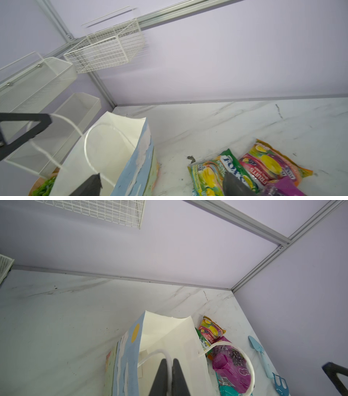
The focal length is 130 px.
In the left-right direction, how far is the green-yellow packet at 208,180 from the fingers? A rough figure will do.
Approximately 13 centimetres right.

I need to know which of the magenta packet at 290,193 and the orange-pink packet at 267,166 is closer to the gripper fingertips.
The closer one is the magenta packet.

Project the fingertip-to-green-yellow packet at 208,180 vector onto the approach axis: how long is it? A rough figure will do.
Approx. 18 centimetres.

